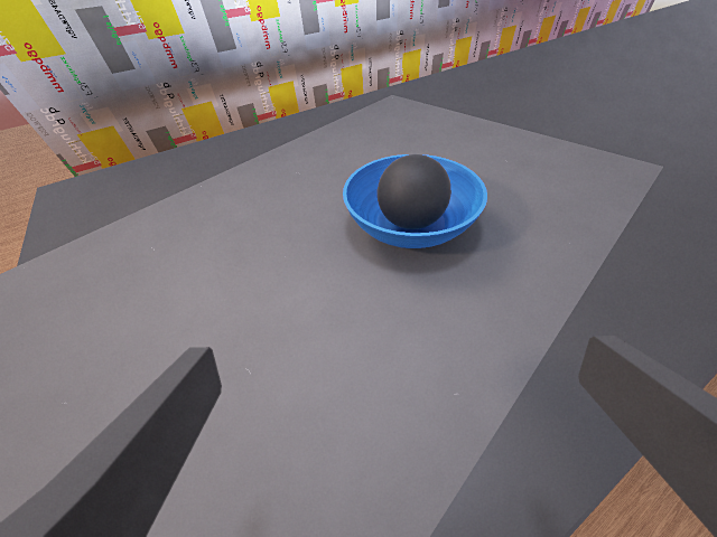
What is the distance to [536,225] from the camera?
0.269 meters

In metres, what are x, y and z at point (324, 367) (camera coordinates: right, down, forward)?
(-0.022, 0.064, 0.192)

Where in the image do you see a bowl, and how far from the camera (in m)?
(456,213), 0.269 m

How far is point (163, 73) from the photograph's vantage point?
1.663 ft

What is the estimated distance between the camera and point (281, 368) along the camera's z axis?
0.194 metres

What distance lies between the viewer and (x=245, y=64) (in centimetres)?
56.0

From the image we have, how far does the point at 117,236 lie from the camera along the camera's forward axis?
11.67 inches

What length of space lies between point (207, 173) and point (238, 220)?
116 mm

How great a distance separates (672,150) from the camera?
1.110 ft

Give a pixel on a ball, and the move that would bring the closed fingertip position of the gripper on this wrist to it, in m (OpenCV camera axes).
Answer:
(413, 191), offset (0.030, -0.085, 0.136)

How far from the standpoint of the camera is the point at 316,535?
0.454 feet

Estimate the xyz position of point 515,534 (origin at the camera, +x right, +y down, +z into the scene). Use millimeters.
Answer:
(71, 120, 135)

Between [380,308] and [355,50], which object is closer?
[380,308]

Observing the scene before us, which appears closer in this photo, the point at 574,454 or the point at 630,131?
the point at 574,454

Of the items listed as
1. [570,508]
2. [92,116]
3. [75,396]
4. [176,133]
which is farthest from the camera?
[176,133]

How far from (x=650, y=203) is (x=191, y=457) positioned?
417mm

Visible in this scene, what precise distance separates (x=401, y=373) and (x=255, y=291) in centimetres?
12.9

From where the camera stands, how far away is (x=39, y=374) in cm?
20.2

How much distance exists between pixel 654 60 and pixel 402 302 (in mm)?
718
